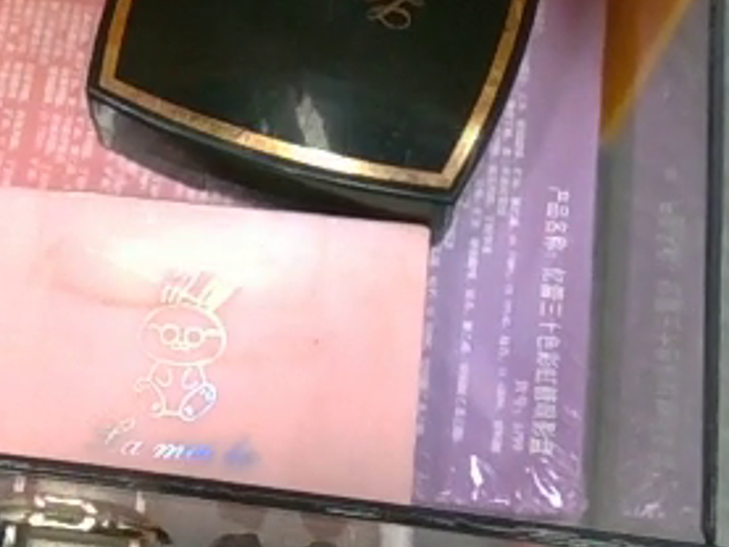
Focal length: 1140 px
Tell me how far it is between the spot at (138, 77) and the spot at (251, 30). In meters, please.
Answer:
About 0.020 m, straight-line.
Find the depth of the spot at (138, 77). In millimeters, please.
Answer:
That's 191 mm.
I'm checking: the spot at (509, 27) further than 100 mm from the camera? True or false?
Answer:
True.
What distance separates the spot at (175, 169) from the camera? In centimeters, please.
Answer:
Roughly 19.6 cm.
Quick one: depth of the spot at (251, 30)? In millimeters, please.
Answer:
195 mm, roughly.
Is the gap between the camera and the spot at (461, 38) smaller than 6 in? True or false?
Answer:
False.
